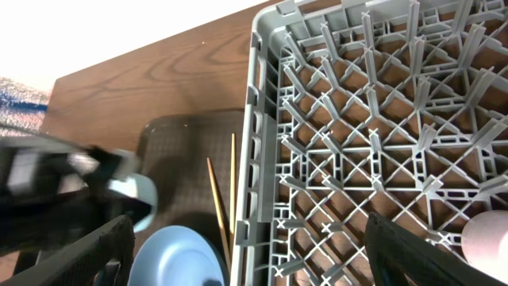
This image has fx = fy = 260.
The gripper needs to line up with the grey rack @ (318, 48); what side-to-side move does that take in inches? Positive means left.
-4.4
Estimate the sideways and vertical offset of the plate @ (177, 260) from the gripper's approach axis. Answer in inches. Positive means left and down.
(5.3, 12.3)
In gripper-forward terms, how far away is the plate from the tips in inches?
10.0
